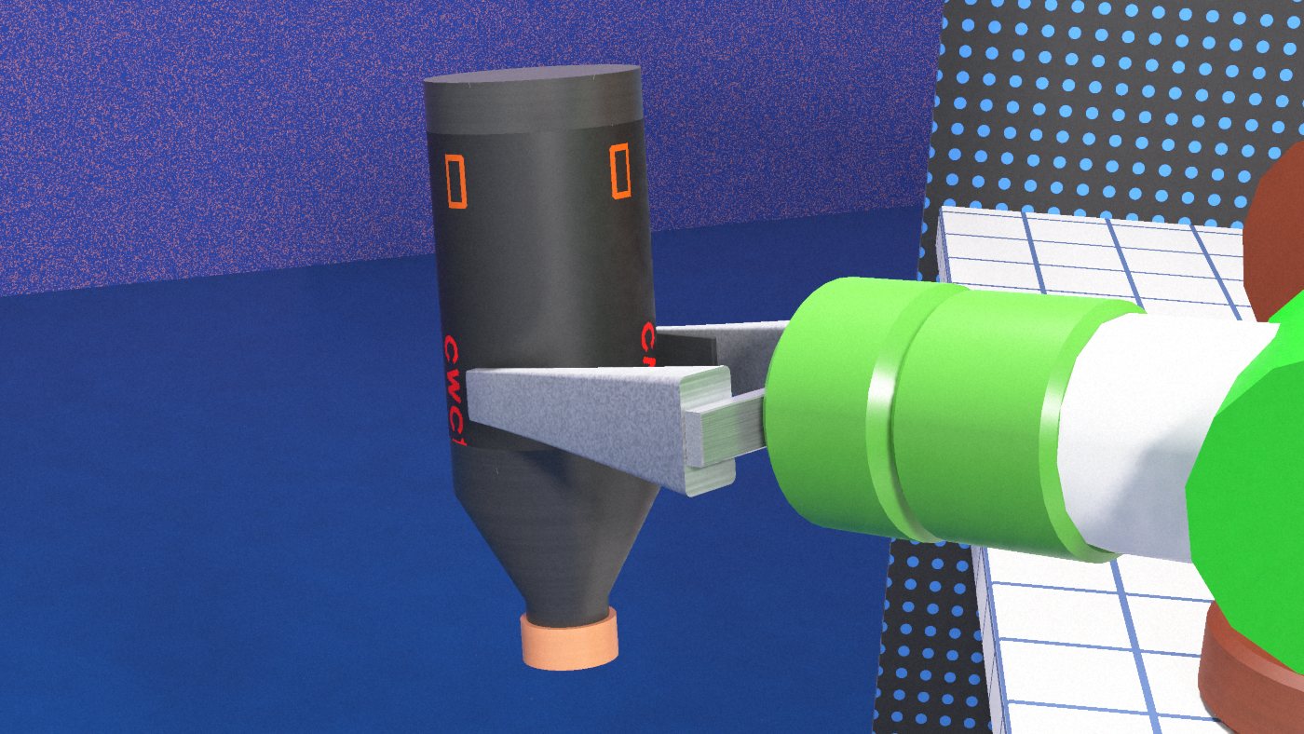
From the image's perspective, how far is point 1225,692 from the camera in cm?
89.5

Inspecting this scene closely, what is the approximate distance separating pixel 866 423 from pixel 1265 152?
3.460ft

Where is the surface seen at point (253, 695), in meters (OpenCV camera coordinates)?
(-0.389, 0.321, 2.336)

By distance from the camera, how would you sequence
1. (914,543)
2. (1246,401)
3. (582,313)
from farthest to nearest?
(914,543), (582,313), (1246,401)

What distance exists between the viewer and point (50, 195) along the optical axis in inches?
136.64

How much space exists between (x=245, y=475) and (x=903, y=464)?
234.0 centimetres

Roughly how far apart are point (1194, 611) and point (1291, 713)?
0.136m

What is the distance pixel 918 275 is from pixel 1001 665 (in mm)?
718

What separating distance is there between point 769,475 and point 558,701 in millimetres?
693

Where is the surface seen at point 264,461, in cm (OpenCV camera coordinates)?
(-47.4, 11.6, 292.5)

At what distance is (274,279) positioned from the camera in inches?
143.19

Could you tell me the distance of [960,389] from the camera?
594 mm

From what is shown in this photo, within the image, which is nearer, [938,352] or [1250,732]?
[938,352]

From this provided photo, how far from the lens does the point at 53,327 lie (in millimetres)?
3361

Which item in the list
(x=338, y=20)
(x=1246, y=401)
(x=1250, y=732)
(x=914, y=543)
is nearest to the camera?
(x=1246, y=401)

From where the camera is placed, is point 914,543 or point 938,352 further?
point 914,543

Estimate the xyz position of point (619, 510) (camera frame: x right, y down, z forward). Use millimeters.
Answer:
(-10, 43, 715)

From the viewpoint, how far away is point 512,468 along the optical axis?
27.80 inches

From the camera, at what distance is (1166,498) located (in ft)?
1.845

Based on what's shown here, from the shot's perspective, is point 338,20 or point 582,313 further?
point 338,20

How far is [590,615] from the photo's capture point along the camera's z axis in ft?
2.410

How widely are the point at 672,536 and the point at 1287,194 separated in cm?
195.7

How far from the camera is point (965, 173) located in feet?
5.291
